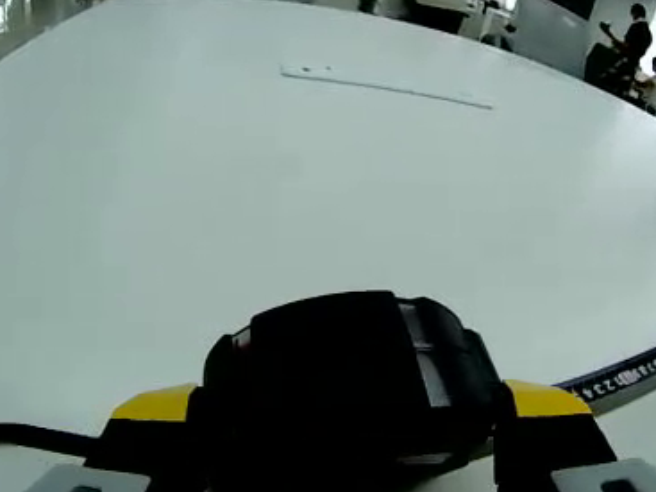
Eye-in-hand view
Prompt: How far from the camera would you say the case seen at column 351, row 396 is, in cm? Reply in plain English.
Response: The depth of the case seen at column 351, row 396 is 7.3 centimetres.

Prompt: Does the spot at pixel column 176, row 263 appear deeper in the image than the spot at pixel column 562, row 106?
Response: No.

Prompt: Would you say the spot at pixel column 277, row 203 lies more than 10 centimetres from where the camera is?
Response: Yes.

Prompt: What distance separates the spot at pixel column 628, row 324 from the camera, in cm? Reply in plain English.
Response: The spot at pixel column 628, row 324 appears at a camera distance of 21.0 centimetres.

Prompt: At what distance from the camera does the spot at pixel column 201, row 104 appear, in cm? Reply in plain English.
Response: In this image, the depth of the spot at pixel column 201, row 104 is roughly 32.2 centimetres.

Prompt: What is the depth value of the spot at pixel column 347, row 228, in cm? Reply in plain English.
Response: The depth of the spot at pixel column 347, row 228 is 23.7 centimetres.

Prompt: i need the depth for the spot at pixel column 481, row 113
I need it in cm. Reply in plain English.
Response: From the lens, the spot at pixel column 481, row 113 is about 44.6 centimetres away.

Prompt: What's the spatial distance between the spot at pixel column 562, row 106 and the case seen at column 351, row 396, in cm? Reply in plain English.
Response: The spot at pixel column 562, row 106 and the case seen at column 351, row 396 sit about 75.1 centimetres from each other.

